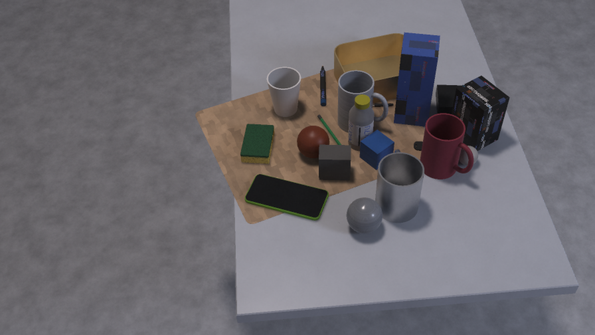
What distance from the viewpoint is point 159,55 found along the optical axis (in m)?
2.680

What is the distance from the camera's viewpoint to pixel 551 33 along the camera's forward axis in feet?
8.836

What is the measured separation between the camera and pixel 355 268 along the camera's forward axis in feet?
3.964

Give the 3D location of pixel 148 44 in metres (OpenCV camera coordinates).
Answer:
(-0.604, -0.496, 2.727)

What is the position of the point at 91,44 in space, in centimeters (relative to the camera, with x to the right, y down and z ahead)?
(-83.7, -50.1, 274.1)

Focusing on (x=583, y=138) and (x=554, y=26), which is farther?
(x=554, y=26)

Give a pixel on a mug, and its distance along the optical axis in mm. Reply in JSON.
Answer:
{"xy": [443, 151], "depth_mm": 1279}

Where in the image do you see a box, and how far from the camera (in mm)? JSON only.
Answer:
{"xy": [480, 111], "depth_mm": 1305}

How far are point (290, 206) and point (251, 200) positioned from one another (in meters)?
0.078

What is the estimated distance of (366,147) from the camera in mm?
1344

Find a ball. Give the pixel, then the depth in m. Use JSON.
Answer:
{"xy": [364, 215], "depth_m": 1.212}

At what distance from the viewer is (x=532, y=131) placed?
234.1cm

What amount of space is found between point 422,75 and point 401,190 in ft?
0.878

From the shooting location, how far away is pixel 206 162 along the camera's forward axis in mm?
2292

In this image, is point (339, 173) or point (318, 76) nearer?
point (339, 173)

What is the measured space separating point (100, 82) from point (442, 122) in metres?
1.654

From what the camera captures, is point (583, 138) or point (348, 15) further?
point (583, 138)

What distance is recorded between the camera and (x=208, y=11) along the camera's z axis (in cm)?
286.4

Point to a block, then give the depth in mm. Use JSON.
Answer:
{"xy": [335, 162], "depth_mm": 1307}

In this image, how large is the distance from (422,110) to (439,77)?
17.6 cm

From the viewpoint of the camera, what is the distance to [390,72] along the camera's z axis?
155.3 cm
